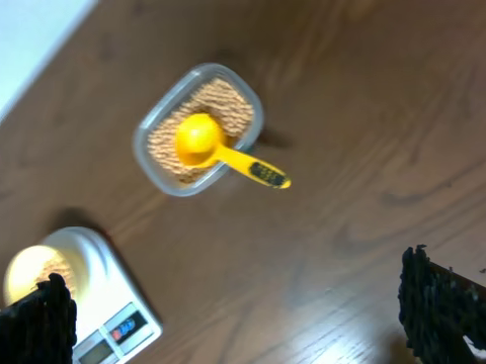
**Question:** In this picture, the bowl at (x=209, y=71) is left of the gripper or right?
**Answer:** left

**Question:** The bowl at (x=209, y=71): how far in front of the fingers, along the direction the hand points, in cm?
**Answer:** approx. 35 centimeters

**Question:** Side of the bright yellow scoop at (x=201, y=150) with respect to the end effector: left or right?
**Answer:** left

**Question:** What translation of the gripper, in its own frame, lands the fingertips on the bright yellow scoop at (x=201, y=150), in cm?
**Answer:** left 3 centimeters / down 6 centimeters / forward 31 centimeters

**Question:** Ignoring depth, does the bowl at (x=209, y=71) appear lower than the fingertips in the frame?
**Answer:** no

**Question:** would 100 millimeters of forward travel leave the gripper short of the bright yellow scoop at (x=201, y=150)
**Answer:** yes

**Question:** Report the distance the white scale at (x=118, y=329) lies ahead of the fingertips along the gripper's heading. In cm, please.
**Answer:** approx. 27 centimeters

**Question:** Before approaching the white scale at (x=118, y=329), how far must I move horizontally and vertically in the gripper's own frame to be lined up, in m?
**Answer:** left 0.16 meters / down 0.32 meters

